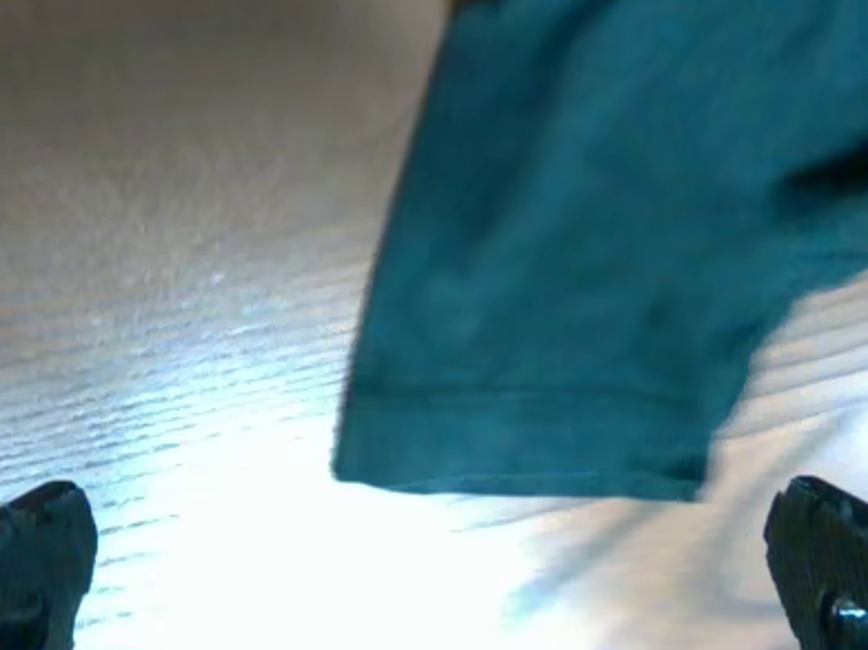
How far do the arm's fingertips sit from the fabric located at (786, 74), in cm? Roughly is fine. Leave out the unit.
22
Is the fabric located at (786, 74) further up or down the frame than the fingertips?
up
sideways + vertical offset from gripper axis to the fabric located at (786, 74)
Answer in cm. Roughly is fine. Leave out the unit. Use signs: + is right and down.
12, -2
